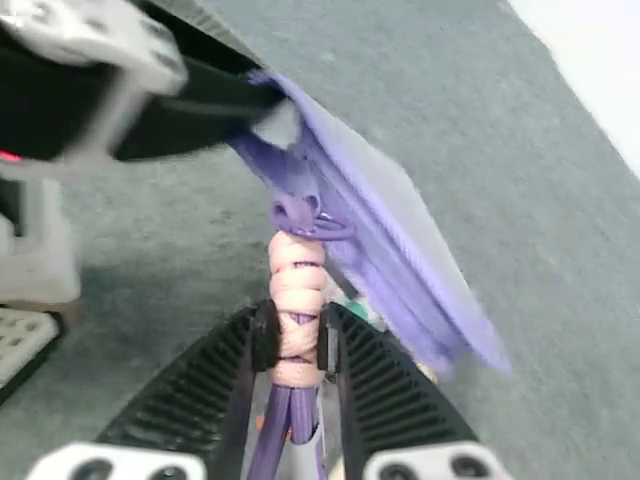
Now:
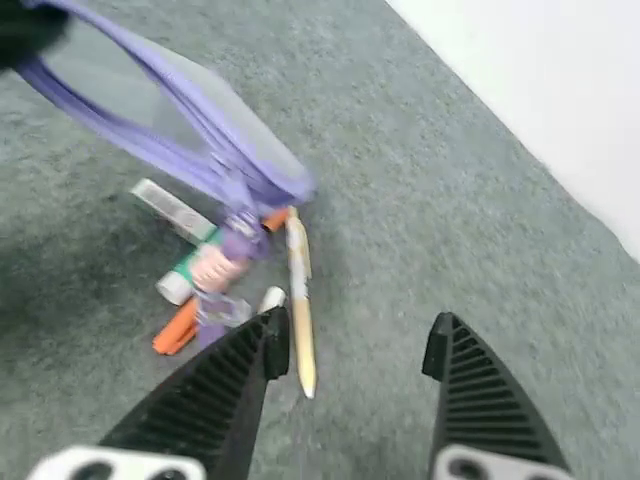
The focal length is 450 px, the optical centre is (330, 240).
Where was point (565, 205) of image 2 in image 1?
out of view
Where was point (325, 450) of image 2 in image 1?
out of view
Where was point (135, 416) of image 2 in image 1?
on the gripper
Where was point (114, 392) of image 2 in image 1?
hidden
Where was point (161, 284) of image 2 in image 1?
hidden
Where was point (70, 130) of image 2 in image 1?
[237, 168]
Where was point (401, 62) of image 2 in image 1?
[584, 164]
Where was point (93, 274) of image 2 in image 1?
[219, 322]
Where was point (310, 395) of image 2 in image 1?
out of view
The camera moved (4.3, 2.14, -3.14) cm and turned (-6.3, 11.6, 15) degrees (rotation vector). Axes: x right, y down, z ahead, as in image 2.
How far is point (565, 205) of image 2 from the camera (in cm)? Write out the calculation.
In image 1: out of view, so can't triangulate
Depth ≈ 47.7 cm
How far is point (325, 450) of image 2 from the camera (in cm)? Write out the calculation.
In image 1: out of view, so can't triangulate
Depth ≈ 29.1 cm
